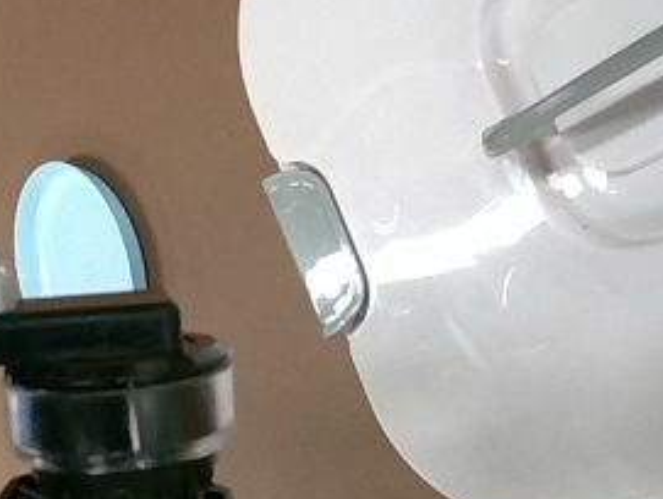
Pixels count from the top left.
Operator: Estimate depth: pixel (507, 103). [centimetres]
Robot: 29.7 centimetres.
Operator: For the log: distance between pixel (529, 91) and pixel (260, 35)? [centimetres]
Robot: 11.3 centimetres.
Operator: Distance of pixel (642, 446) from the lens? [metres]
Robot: 0.288 metres.
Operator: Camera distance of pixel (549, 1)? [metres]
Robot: 0.284 metres.
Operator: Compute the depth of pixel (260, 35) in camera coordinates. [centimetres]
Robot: 35.9 centimetres.
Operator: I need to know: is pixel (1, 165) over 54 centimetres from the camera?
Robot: Yes.
